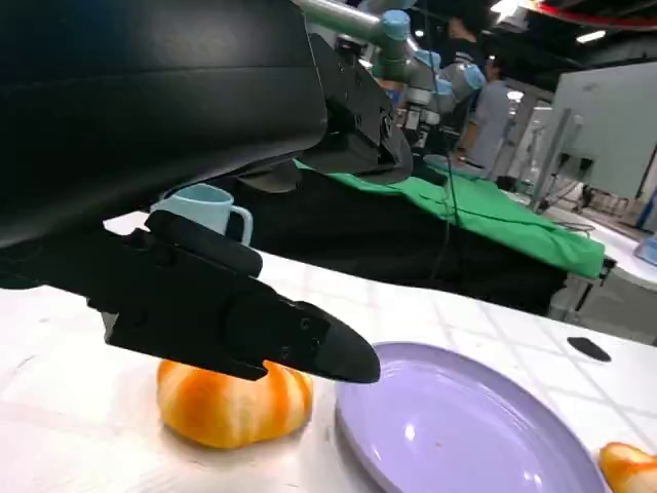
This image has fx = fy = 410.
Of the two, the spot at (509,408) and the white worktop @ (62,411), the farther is the spot at (509,408).
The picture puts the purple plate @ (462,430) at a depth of 32.2 centimeters.
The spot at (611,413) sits 42.1 centimeters from the camera.
